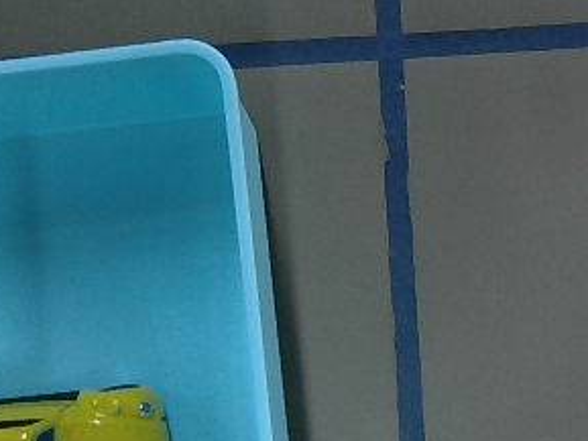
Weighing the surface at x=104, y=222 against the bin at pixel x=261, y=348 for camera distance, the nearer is the bin at pixel x=261, y=348.
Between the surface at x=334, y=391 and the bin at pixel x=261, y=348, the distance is 9.3 cm.
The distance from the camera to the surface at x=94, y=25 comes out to 39.9 cm.
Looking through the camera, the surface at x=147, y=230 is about 39.5 cm away.
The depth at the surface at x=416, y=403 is 38.8 cm.
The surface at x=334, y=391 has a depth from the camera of 39.1 cm.
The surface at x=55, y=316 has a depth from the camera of 39.9 cm.
